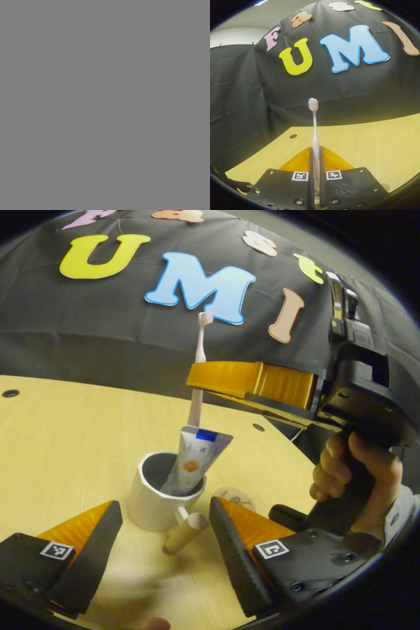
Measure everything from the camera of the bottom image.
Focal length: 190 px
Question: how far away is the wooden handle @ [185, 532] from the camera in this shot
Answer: The camera is 0.158m from the wooden handle @ [185, 532].

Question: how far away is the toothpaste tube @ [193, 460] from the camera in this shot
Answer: The camera is 0.172m from the toothpaste tube @ [193, 460].

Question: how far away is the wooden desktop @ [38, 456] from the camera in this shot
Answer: The camera is 0.224m from the wooden desktop @ [38, 456].

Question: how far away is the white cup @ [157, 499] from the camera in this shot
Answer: The camera is 0.176m from the white cup @ [157, 499].

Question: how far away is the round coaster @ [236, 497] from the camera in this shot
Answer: The camera is 0.362m from the round coaster @ [236, 497].

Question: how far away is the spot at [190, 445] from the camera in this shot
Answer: The camera is 0.167m from the spot at [190, 445].

